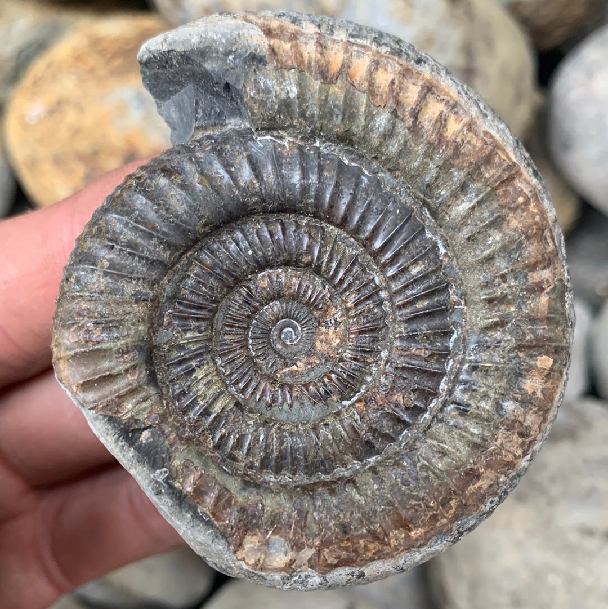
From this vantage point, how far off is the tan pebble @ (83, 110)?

Roughly 18.8 centimeters.

